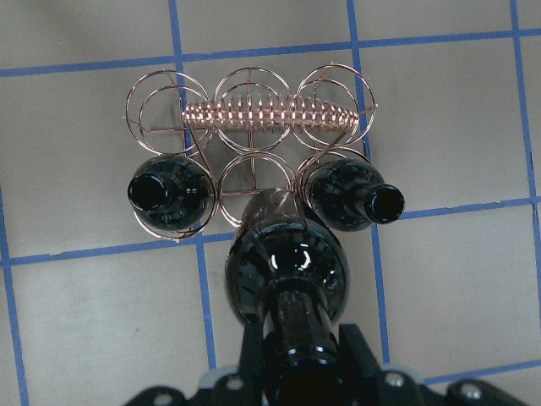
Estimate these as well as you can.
- camera to point 521,292 distance pls
a. 96 cm
b. 56 cm
c. 32 cm
d. 19 cm
- b
- If I'm looking through this camera, how far away is point 29,138?
a. 29 cm
b. 138 cm
c. 49 cm
d. 82 cm
- c
- What depth does the camera see point 471,221 at?
a. 85 cm
b. 55 cm
- b
- How much distance lies between point 471,221 and point 29,138, point to point?
a. 60 cm
b. 89 cm
c. 40 cm
- a
- From where this photo was taken, how far away is point 456,154?
a. 119 cm
b. 54 cm
c. 25 cm
- b
- Length of the straight line joining point 523,227 and point 177,386?
a. 53 cm
b. 25 cm
- a
